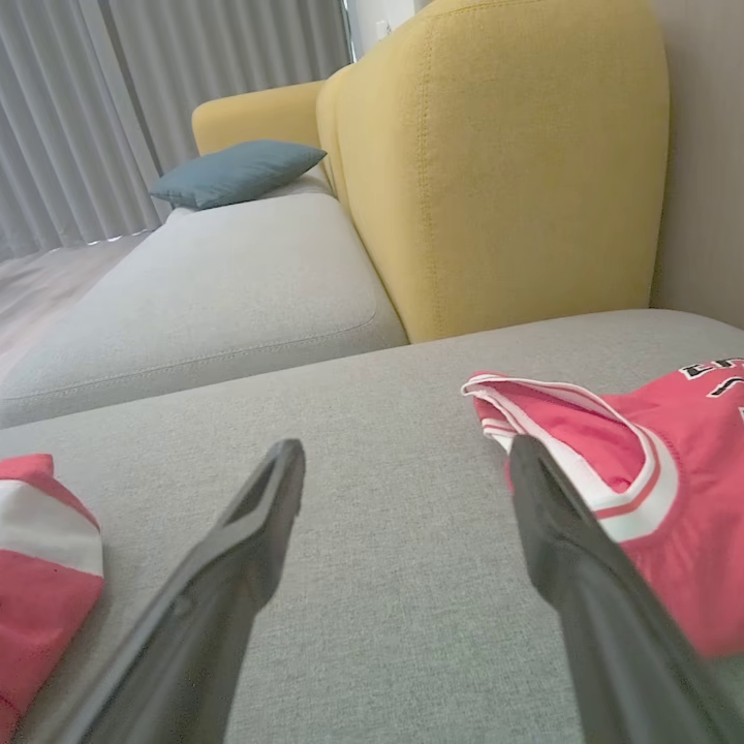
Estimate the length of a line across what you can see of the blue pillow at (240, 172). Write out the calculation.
Actual size ≈ 53.1 cm
Edges: (164, 199), (314, 148)
Size in the image = √((314 - 164)² + (199 - 148)²) = 158 px
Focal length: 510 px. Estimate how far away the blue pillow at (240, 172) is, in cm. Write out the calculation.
Distance = focal length × actual size / size in the image = 510 × 53.1 / 158 = 171.4 cm
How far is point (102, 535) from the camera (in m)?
0.31
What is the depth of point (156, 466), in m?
0.36
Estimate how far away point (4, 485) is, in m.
0.25
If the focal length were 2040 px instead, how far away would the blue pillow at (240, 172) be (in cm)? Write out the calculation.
Distance = focal length × actual size / size in the image = 2040 × 53.1 / 158 = 685.6 cm
